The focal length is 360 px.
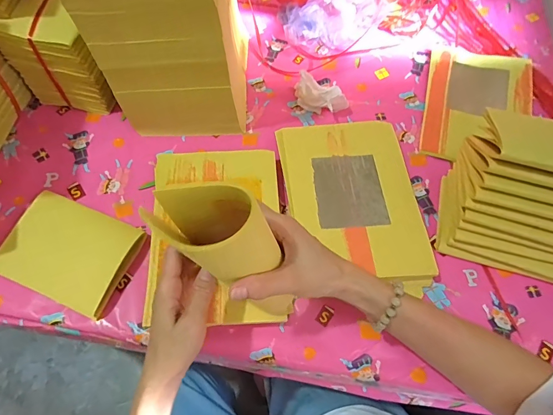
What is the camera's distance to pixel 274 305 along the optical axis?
1.344ft

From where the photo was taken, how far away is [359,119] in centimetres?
57.3

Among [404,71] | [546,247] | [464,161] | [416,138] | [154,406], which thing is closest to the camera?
[154,406]

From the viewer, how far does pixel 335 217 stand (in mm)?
462

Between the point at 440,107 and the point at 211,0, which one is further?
the point at 440,107

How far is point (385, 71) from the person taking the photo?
0.61m

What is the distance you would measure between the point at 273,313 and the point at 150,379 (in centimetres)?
14.5

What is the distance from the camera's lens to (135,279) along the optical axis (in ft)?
1.45

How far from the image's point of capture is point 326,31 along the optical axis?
627mm

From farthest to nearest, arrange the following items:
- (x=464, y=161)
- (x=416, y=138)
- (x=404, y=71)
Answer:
(x=404, y=71)
(x=416, y=138)
(x=464, y=161)

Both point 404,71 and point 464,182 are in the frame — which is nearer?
point 464,182

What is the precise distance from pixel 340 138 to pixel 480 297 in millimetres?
268

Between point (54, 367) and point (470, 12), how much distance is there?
4.571ft

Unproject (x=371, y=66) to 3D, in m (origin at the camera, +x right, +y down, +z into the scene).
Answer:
(0.162, -0.242, 0.624)

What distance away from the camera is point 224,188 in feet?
0.96

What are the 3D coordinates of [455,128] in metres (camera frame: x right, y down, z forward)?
(0.269, -0.119, 0.550)

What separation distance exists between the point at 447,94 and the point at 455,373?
1.456 ft

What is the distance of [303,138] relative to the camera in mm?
509

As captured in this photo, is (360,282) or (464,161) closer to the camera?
(360,282)

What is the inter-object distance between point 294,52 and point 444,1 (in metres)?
0.32

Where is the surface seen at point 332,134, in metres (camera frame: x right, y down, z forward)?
(0.080, -0.105, 0.518)

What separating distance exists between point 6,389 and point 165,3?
1210mm

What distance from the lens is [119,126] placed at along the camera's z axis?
0.55m
